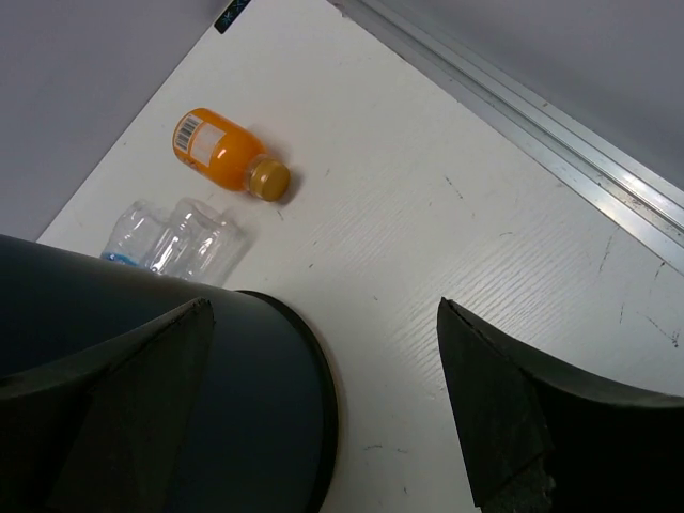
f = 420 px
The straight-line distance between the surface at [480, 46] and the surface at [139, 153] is 45.6 cm.
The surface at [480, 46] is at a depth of 36.6 cm.
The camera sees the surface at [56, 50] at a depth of 50.1 cm.
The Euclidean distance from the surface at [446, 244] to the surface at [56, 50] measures 52.1 cm.
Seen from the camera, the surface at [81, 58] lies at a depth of 51.9 cm.
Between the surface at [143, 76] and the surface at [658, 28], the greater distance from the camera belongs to the surface at [143, 76].
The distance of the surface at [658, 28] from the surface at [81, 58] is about 59.4 cm.
